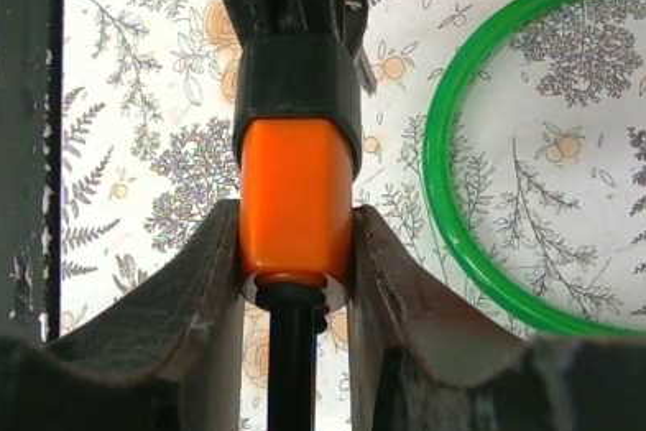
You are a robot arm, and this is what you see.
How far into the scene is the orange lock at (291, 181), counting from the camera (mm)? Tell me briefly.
Along the camera's viewing axis, the orange lock at (291, 181) is 115 millimeters out.
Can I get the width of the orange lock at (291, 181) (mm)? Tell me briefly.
The physical width of the orange lock at (291, 181) comes out to 18 millimeters.
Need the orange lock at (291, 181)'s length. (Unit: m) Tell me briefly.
The real-world length of the orange lock at (291, 181) comes to approximately 0.027 meters.
